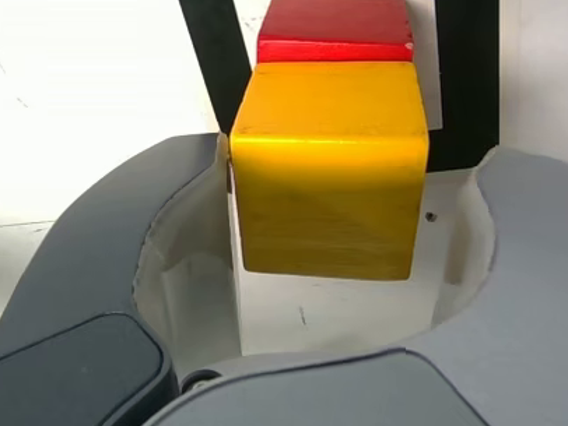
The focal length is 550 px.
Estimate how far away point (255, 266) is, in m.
0.13
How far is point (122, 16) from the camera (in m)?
0.19
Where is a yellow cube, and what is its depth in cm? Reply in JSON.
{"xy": [330, 136], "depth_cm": 11.2}
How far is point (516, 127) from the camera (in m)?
0.18
